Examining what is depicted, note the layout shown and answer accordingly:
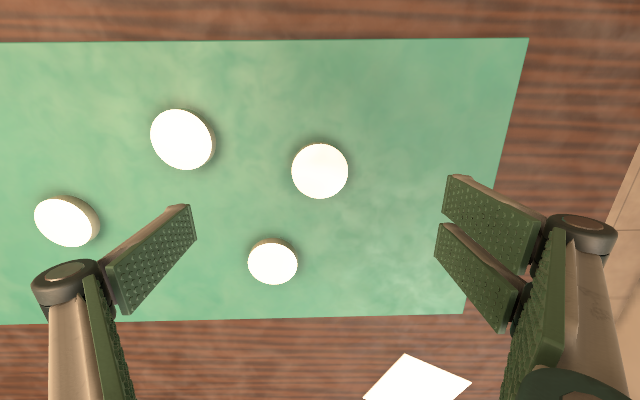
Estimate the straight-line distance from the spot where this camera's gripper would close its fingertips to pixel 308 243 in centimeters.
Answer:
15.5

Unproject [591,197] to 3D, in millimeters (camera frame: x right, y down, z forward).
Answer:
(329, -3, 318)

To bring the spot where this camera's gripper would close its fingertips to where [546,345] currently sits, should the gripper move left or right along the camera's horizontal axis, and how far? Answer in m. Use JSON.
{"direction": "right", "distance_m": 0.048}

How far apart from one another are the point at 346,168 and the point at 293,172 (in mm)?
56

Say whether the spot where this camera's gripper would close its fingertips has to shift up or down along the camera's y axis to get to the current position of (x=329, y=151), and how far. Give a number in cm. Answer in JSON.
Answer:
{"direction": "up", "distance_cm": 6.3}

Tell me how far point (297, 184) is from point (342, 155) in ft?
0.187

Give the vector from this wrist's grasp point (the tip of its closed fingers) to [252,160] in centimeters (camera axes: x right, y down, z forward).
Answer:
(-7.2, -5.6, 11.0)

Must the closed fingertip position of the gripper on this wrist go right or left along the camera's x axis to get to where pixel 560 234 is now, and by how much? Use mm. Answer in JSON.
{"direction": "right", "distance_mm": 87}

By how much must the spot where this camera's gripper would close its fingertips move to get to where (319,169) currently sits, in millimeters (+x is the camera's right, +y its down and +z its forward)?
(1, -45, 100)

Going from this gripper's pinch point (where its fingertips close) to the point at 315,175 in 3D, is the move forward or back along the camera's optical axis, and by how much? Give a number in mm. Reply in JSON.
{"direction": "forward", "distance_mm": 102}

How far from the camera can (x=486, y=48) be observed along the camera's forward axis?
250 mm

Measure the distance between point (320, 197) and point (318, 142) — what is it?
2.33 inches

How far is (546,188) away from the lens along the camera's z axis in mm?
312

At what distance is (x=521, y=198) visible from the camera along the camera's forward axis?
1.039 ft

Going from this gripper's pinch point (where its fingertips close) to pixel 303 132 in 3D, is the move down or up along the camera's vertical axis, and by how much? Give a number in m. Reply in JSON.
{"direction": "up", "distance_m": 0.084}

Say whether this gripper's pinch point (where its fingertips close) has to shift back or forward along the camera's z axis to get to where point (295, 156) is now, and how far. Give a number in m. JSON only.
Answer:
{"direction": "forward", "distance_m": 0.099}

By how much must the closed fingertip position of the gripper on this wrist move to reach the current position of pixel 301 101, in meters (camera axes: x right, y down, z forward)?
(-0.017, -0.113, 0.089)

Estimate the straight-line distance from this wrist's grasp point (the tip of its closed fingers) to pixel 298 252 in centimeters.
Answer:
16.5

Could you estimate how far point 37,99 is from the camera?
0.259m

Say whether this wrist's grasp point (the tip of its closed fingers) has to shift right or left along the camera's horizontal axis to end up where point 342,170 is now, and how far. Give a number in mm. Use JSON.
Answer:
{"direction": "right", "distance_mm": 25}
